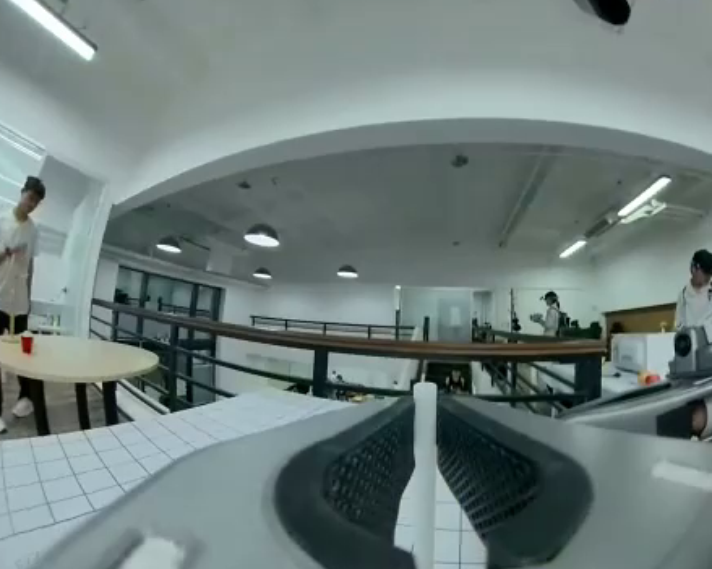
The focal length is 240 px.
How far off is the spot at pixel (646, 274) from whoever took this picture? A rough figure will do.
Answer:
274 centimetres.
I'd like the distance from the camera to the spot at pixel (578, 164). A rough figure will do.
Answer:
242 centimetres.
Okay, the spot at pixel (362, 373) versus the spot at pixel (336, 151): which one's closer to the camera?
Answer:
The spot at pixel (336, 151).
